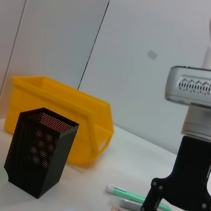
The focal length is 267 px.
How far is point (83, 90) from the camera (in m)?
0.953
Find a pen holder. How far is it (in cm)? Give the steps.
Location: (39, 152)
Opposite edges: (24, 190), (52, 111)
Apparent span = √((52 - 24)² + (190 - 111)²) = 84 px
Physical span ≈ 13.1 cm
Distance from the camera = focal length · physical span / apparent span = 267 · 13.1 / 84 = 41.6 cm
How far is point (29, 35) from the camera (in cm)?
59.6
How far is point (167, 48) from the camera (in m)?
0.829
